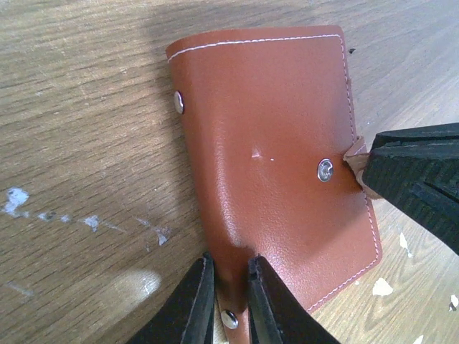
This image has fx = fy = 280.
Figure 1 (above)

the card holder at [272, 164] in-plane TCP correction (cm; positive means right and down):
[1.4, -3.5]
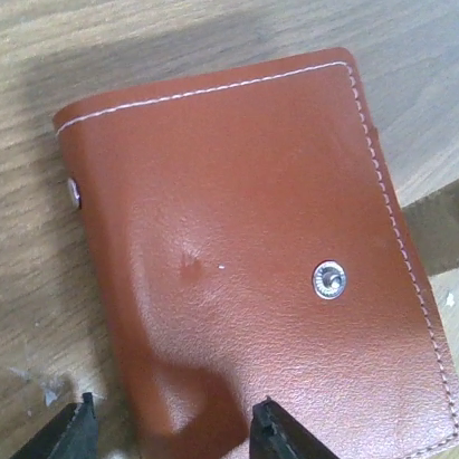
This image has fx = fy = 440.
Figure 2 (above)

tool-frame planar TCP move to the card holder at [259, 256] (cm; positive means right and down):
[2.0, -3.2]
